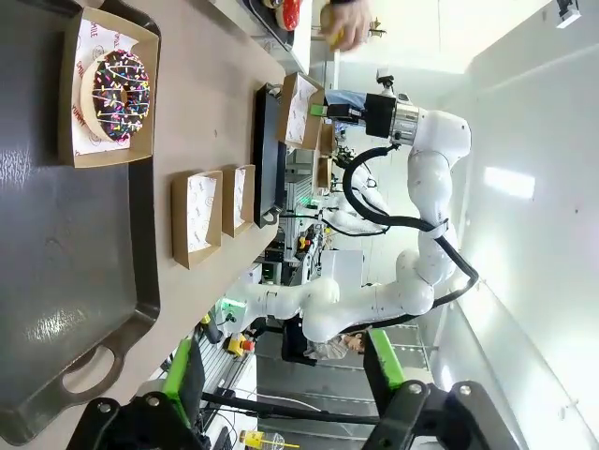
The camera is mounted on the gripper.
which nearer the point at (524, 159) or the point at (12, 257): the point at (12, 257)
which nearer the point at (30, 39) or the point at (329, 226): the point at (30, 39)
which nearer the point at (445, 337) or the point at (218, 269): the point at (218, 269)
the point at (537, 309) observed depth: 206cm
